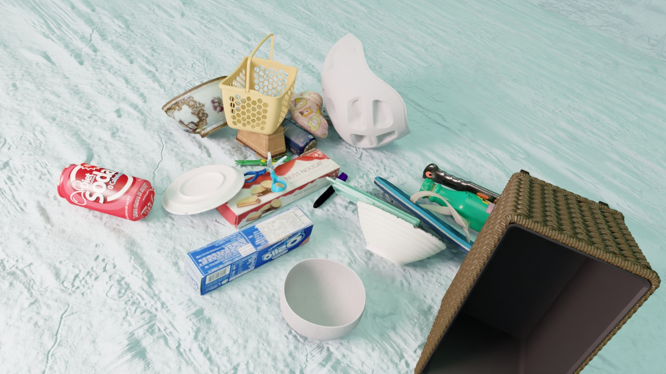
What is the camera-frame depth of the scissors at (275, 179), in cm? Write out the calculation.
Opposite edges: (244, 181), (285, 181)
Actual span across the view ≈ 8.1 cm
Span in the image = 285 − 244 = 41 px
Focal length ≈ 480 px
Depth = focal length × actual span / span in the image = 480 × 8.1 / 41 = 94.8 cm
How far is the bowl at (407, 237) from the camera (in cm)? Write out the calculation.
Opposite edges: (356, 204), (445, 249)
Actual span across the view ≈ 17.7 cm
Span in the image = √((445 − 356)² + (249 − 204)²) = 100 px
Depth = focal length × actual span / span in the image = 480 × 17.7 / 100 = 85.0 cm
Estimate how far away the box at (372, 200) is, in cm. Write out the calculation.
Opposite edges: (326, 179), (419, 225)
Actual span across the view ≈ 19.9 cm
Span in the image = √((419 − 326)² + (225 − 179)²) = 104 px
Depth = focal length × actual span / span in the image = 480 × 19.9 / 104 = 91.8 cm
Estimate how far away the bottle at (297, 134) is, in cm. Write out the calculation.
Opposite edges: (283, 120), (315, 148)
Actual span across the view ≈ 9.6 cm
Span in the image = √((315 − 283)² + (148 − 120)²) = 43 px
Depth = focal length × actual span / span in the image = 480 × 9.6 / 43 = 107.2 cm
